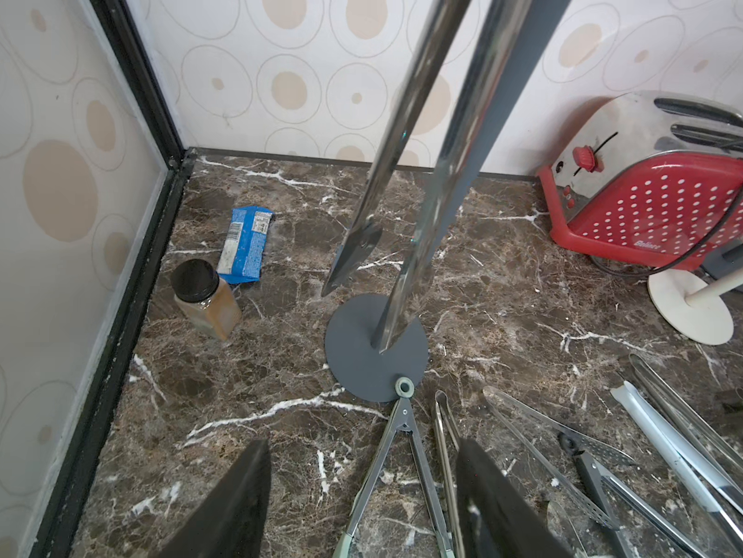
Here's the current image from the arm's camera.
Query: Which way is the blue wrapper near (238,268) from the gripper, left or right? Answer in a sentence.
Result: With the gripper as reference, the blue wrapper near (238,268) sits to the left.
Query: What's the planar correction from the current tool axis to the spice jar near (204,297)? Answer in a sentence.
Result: To line the gripper up with the spice jar near (204,297) in its own frame, it should move 16.0 cm to the left and 7.0 cm down.
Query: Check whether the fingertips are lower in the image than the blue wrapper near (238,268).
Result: Yes.
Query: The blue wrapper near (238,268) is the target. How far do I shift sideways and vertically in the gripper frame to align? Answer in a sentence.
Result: The alignment correction needed for the blue wrapper near (238,268) in the end effector's frame is 17.2 cm to the left and 9.6 cm down.
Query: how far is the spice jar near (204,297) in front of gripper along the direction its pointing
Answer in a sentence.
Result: For the fingertips to be even with the spice jar near (204,297), the arm must advance 21.1 cm.
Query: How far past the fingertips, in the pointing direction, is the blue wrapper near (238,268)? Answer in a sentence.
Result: The blue wrapper near (238,268) lies ahead of the gripper tips, along the gripper axis, by 32.9 cm.
